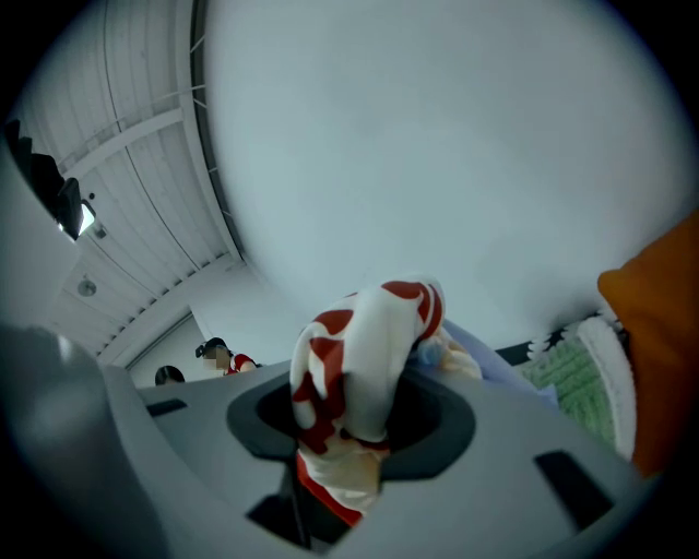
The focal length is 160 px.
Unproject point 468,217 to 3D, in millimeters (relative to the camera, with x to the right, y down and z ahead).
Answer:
(183, -92, 216)

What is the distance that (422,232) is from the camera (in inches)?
11.41

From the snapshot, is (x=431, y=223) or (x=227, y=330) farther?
(x=227, y=330)

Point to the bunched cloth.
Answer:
(367, 349)

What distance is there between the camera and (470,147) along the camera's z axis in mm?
157

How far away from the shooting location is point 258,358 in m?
1.43

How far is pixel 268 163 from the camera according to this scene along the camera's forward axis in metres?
0.52

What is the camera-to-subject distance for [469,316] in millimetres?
306

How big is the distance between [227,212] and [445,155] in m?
1.92

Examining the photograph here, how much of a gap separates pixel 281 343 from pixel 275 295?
52.8cm

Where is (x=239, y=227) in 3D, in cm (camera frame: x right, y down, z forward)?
(-108.1, -48.2, 139.8)

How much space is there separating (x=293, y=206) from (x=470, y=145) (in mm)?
552

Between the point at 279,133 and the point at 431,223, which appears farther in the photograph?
the point at 279,133

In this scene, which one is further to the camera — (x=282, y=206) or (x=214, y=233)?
(x=214, y=233)

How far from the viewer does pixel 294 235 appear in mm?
671

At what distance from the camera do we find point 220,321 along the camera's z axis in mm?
1487

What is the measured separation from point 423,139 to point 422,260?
8.69 inches

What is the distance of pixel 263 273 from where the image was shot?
163.6 cm
